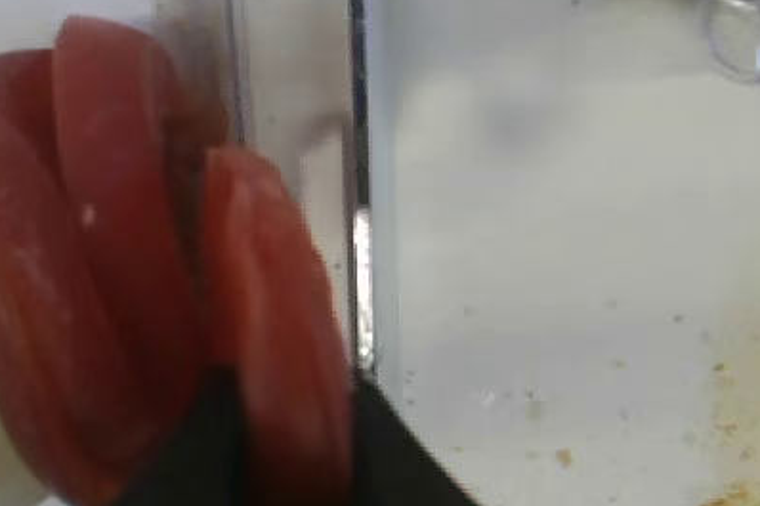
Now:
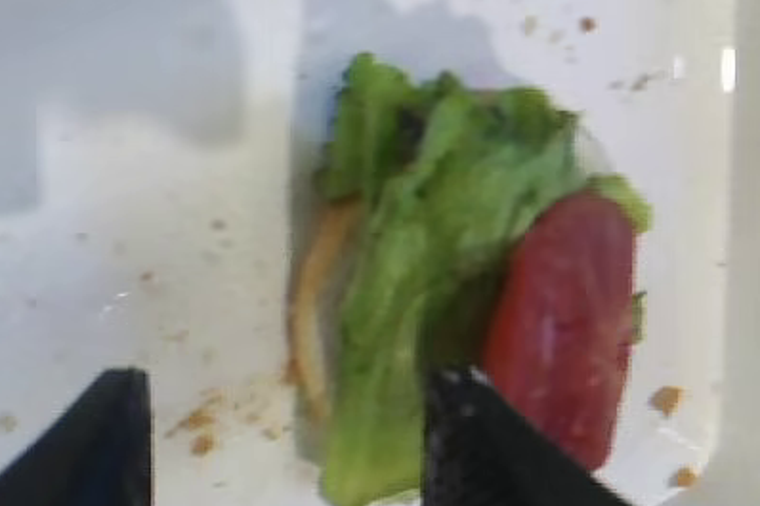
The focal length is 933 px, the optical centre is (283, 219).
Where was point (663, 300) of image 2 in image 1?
out of view
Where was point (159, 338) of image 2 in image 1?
[710, 425]
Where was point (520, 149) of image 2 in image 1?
out of view
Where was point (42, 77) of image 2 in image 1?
[692, 179]
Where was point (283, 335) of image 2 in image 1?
out of view
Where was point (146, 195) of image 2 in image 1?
[742, 296]
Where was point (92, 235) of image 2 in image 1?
[685, 319]
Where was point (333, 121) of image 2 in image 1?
out of view
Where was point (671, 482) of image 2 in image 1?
out of view
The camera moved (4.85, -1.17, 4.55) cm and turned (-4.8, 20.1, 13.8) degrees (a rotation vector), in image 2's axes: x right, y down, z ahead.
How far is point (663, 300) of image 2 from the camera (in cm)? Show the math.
In image 1: out of view, so can't triangulate
Depth by eye ≈ 25.8 cm
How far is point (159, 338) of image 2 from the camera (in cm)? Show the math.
In image 1: (710, 425)
Lens distortion: small
Corrected for the turn = (710, 425) rotated by (4.8, -20.1, -13.8) degrees = (380, 270)
Shift in x = 380 − 159 = 221 px
Pixels from centre = 380 − 283 = 97 px
Depth = (focal length × move right − pixels from centre × move ahead) / shift = (933 × 4.85 − 97 × 4.55) / 221 = (4525.05 − 441.35) / 221 = 4083.7 / 221 = 18.5 cm
